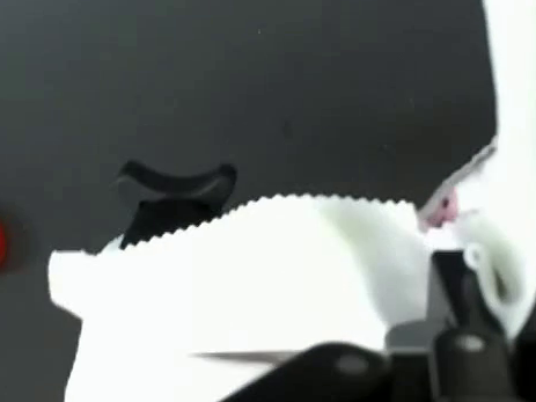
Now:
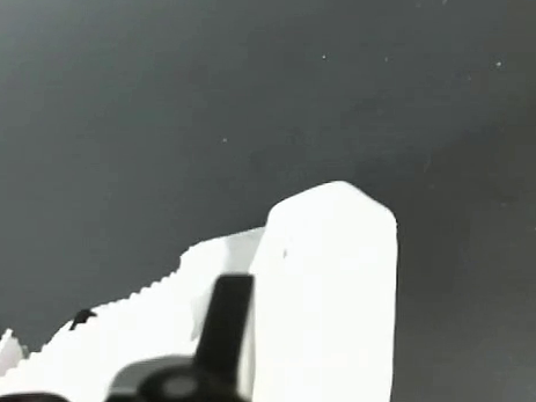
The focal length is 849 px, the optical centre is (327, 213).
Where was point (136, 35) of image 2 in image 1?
out of view
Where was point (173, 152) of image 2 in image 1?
[206, 46]
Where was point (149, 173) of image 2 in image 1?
[183, 68]
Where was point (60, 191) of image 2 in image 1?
[94, 87]
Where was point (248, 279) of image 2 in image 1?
moved
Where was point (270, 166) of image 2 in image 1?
[303, 61]
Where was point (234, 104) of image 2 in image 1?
out of view
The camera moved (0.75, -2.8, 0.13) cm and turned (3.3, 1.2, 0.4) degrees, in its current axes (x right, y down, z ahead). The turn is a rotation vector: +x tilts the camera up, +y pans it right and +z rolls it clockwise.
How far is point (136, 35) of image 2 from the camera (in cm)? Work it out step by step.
In image 1: out of view, so can't triangulate
Depth: about 40.3 cm
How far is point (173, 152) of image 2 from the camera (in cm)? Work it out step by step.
In image 1: (206, 46)
Lens distortion: small
With the camera's turn undone = (206, 46) rotated by (-3.3, -1.2, -0.4) degrees = (188, 97)
Parallax in y = 97 - 152 = -55 px
Pixels from centre = 97 - 213 = -116 px
Depth = (focal length * move down - pixels from centre * move ahead) / parallax = (849 * (-2.8) - (-116) * 0.13) / (-55) = (-2377.2 - (-15.08)) / (-55) = -2362.12 / (-55) = 42.9 cm
